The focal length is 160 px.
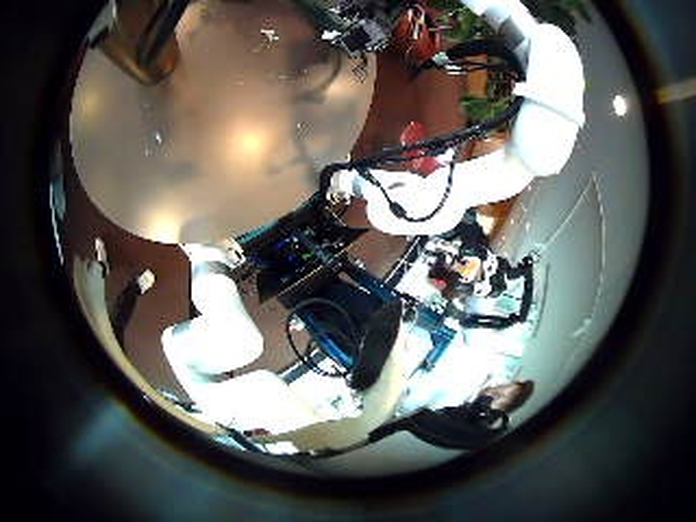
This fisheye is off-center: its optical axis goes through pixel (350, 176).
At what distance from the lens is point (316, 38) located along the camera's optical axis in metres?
0.333

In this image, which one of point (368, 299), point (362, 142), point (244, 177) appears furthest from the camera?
point (362, 142)

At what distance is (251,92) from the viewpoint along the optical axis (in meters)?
0.276

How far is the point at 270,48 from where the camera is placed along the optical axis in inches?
10.74

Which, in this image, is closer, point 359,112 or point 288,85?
point 288,85

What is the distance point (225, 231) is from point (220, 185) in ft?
0.339

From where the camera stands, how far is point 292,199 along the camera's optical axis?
0.398 meters

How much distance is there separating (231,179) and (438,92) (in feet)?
11.675

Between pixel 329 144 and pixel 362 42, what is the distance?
263mm

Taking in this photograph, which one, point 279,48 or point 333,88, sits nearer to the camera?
point 279,48

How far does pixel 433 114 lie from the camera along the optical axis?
2779 mm

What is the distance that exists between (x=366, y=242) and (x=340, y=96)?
2041 millimetres

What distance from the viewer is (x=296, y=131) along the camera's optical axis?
369 mm

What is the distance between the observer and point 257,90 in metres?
0.284

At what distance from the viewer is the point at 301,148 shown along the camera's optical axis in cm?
38.7

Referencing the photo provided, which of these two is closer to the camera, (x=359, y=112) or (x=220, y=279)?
(x=220, y=279)

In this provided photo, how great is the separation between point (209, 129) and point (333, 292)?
2.695 feet

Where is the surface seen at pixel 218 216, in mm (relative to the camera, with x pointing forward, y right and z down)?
(278, -274, 83)

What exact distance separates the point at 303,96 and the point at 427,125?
9.173 ft

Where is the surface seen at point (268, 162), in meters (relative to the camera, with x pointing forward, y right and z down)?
(0.337, -0.180, -0.032)

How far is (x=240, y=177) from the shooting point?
0.984 ft

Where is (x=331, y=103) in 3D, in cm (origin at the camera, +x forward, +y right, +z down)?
(41.7, -5.1, -19.6)

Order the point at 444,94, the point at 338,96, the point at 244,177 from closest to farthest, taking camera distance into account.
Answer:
the point at 244,177 < the point at 338,96 < the point at 444,94
